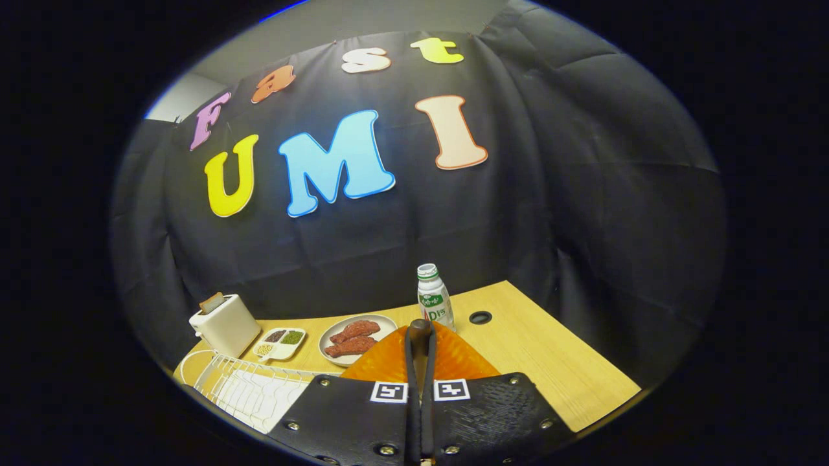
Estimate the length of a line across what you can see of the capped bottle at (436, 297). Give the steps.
Physical size ≈ 5.8 cm
Edge pixels: (418, 302), (448, 295)
Size in the image = √((448 − 418)² + (302 − 295)²) = 31 px
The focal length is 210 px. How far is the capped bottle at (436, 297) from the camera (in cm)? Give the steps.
Depth = focal length × physical size ÷ size in the image = 210 × 5.8 ÷ 31 = 39.3 cm
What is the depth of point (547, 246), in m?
0.647
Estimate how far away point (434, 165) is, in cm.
57.7
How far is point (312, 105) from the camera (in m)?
0.512
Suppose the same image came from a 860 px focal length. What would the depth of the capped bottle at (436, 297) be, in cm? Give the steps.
Depth = focal length × physical size ÷ size in the image = 860 × 5.8 ÷ 31 = 160.9 cm
